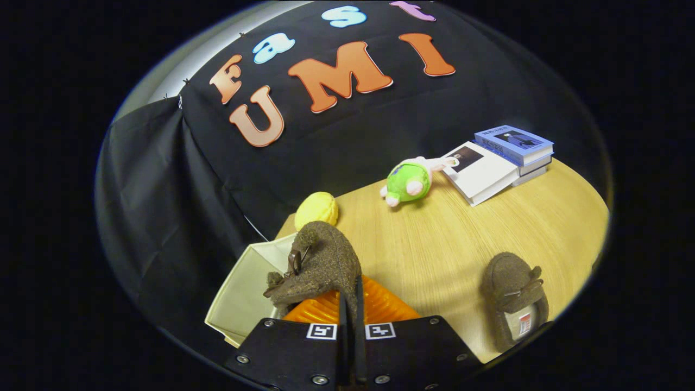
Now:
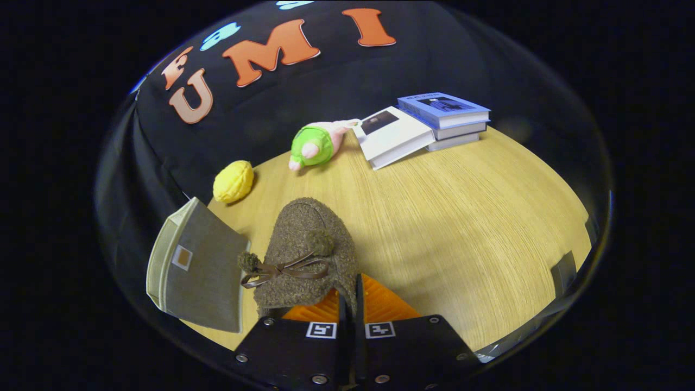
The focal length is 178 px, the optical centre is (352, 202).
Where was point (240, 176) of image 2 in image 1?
[328, 209]
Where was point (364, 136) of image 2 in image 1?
[455, 173]
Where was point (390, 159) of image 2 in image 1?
[485, 196]
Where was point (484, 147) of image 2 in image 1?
[551, 179]
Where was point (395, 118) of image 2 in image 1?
[479, 155]
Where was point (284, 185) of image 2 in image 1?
[379, 220]
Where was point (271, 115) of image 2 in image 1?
[349, 146]
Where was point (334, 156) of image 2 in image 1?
[428, 193]
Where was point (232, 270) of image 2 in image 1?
hidden
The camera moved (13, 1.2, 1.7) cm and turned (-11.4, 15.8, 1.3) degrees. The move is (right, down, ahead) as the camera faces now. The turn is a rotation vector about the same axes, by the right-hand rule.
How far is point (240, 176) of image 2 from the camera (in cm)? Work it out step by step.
Same point in image 1: (328, 209)
Lens distortion: too large to triangulate
Estimated depth ≈ 48.1 cm
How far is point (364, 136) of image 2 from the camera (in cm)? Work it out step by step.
Same point in image 1: (455, 173)
Lens distortion: too large to triangulate
Estimated depth ≈ 44.9 cm
